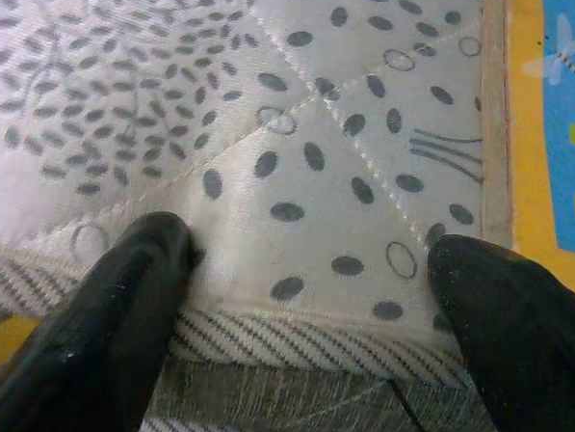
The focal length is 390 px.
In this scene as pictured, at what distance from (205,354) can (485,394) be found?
0.060 metres

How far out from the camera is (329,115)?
0.116 meters

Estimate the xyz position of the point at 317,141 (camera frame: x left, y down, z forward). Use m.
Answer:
(-0.009, -0.021, 0.112)

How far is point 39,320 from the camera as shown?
8.8cm

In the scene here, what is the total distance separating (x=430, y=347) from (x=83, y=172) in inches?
3.93

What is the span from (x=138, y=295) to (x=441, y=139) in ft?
0.319

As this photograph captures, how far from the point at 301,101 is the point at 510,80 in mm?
73

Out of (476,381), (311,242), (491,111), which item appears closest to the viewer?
(476,381)

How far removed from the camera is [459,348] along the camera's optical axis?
0.283 feet

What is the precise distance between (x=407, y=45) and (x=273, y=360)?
107 mm

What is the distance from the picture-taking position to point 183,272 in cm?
9.2

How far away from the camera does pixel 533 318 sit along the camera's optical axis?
0.064m

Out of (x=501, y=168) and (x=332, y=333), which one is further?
(x=501, y=168)

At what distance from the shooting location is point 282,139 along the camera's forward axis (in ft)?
0.363

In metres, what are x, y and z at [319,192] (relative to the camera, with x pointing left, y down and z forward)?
(-0.009, -0.006, 0.106)

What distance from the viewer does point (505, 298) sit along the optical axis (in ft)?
0.231

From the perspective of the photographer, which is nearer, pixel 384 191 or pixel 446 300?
pixel 446 300

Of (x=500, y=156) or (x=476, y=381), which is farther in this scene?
(x=500, y=156)

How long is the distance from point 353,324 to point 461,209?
4.9cm

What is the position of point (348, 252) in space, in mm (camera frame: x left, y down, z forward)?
(-16, 9, 102)

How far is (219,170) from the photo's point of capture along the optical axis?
10.8 cm

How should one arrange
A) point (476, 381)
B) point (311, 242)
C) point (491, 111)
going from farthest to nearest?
point (491, 111), point (311, 242), point (476, 381)

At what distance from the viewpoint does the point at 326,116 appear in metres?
0.116
